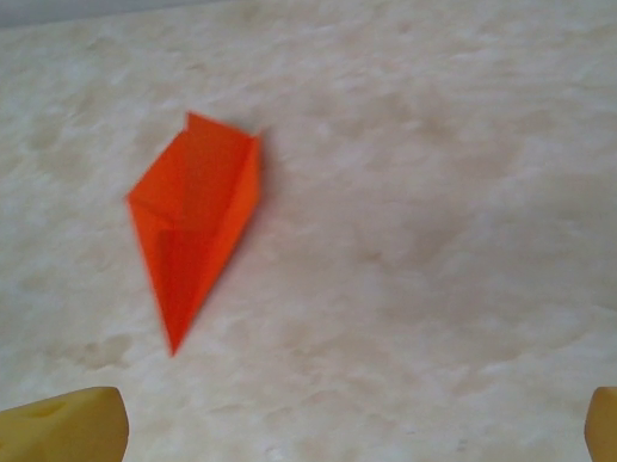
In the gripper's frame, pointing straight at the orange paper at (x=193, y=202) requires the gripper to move down.
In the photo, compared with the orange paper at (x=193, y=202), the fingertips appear lower.
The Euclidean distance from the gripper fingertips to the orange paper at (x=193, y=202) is 319 mm.
